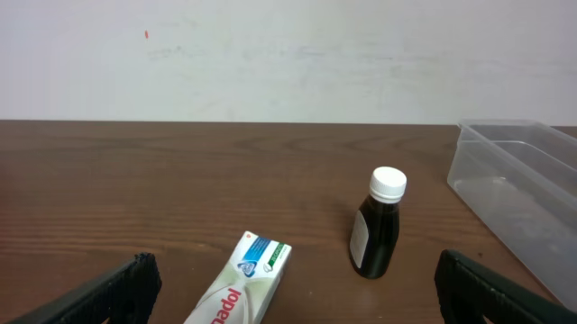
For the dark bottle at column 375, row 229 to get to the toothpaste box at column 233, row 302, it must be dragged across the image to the left.
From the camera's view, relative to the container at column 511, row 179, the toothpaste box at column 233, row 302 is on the left.
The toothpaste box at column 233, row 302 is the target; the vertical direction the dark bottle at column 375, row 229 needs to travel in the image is down.
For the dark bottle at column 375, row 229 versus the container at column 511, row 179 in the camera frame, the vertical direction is down.
